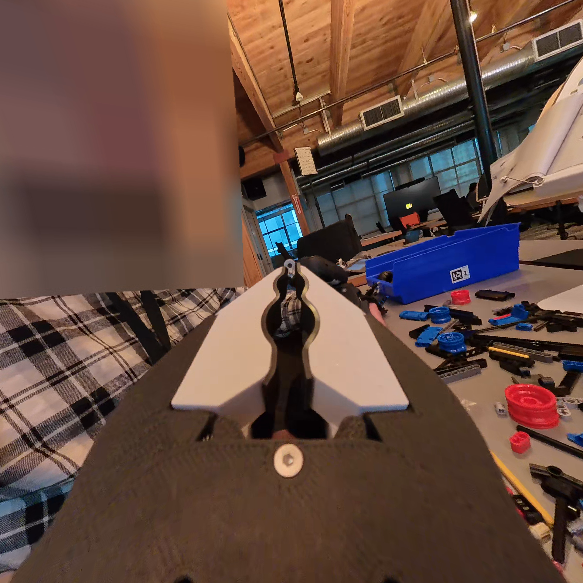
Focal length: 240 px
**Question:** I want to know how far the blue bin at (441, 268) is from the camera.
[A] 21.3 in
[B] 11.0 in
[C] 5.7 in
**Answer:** [A]

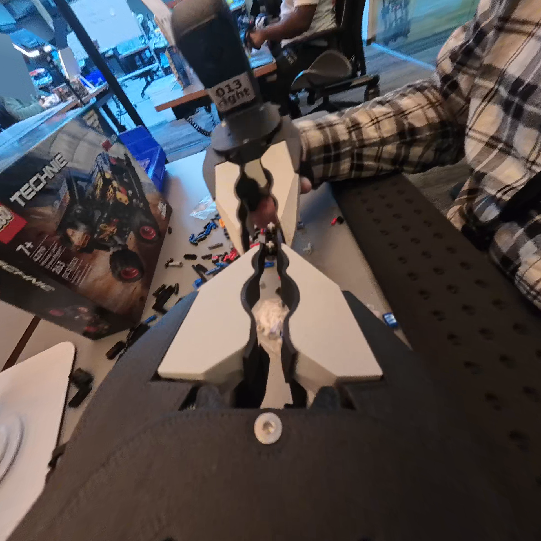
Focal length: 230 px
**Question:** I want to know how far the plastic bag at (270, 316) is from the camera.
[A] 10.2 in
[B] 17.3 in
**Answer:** [A]

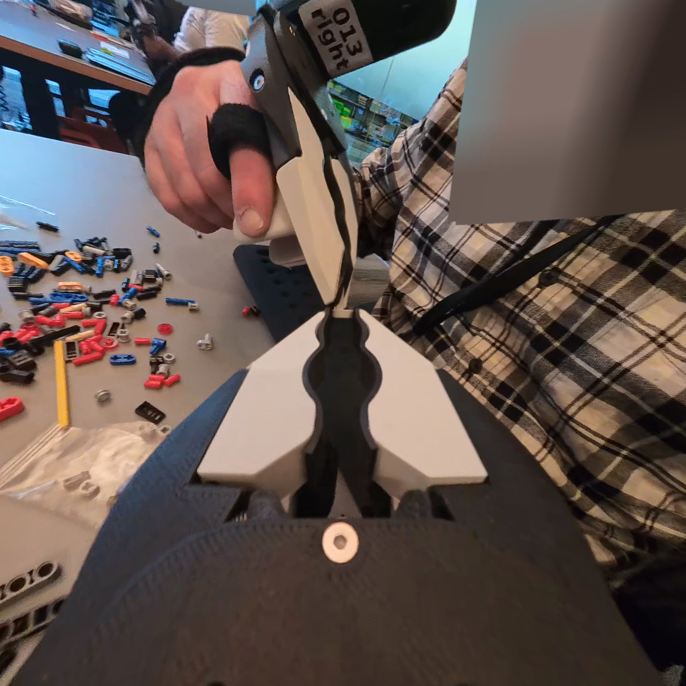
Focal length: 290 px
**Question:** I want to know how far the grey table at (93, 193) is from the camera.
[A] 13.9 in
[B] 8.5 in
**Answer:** [A]

